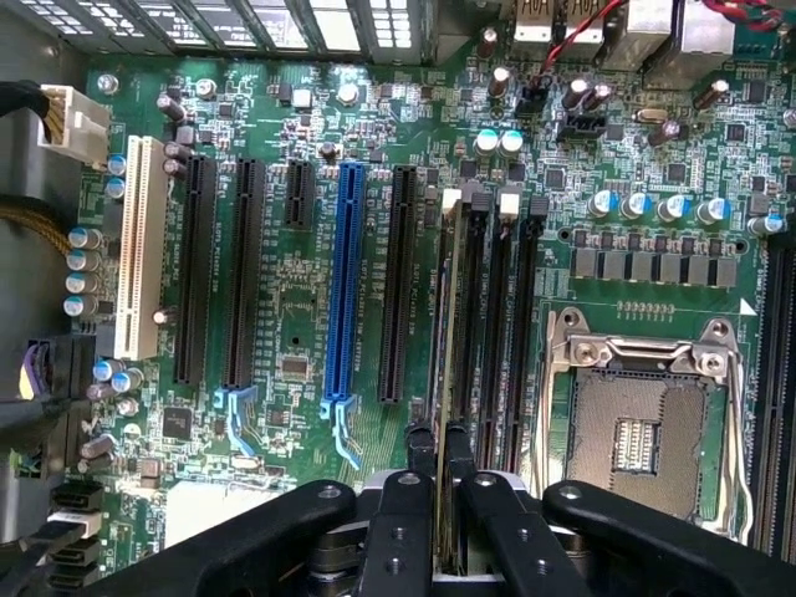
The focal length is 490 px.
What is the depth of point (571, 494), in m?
0.103
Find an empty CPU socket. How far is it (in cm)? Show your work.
Location: (642, 423)
Edges: (573, 436), (699, 448)
Apparent size = sqrt((699 - 573)^2 + (448 - 436)^2) = 127 px
Actual size: about 4.8 cm
Distance = focal length * actual size / apparent size = 490 * 4.8 / 127 = 18.5 cm
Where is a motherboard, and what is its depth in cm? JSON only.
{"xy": [286, 323], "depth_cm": 19.9}
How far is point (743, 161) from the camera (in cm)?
18.7
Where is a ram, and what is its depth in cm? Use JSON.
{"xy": [448, 311], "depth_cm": 19.0}
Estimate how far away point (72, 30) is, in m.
0.185
